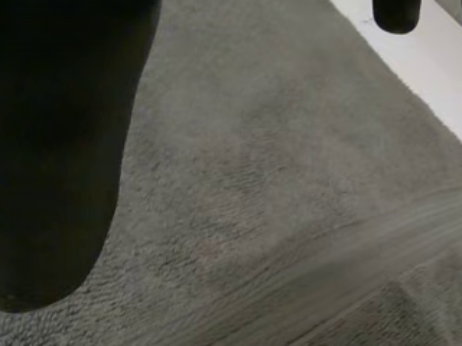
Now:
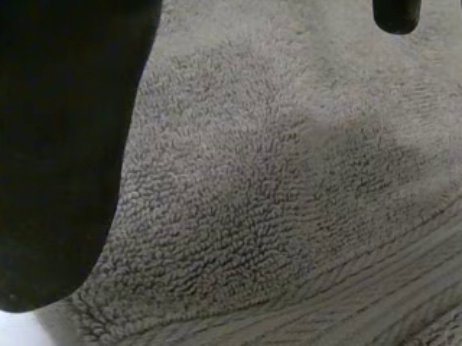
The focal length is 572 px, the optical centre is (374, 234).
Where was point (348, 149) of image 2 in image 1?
[158, 229]
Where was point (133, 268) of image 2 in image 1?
out of view
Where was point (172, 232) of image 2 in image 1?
out of view
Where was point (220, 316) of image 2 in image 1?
out of view
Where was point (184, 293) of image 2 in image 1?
out of view
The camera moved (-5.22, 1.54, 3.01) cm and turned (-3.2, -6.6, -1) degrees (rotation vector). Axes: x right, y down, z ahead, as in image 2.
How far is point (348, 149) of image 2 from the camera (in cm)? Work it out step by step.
Same point in image 1: (158, 229)
Lens distortion: small
Without the rotation = (158, 229) rotated by (3.2, 6.6, 1) degrees = (230, 195)
Disparity in x = 230 - 348 = -118 px
Pixels from centre = 230 - 374 = -144 px
Depth = (focal length * move right - pixels from centre * move ahead) / disparity = (572 * (-5.22) - (-144) * 3.01) / (-118) = (-2985.84 - (-433.44)) / (-118) = -2552.4 / (-118) = 21.6 cm
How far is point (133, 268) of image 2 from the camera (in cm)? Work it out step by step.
Same point in image 1: out of view, so can't triangulate
Estimated depth ≈ 14.2 cm
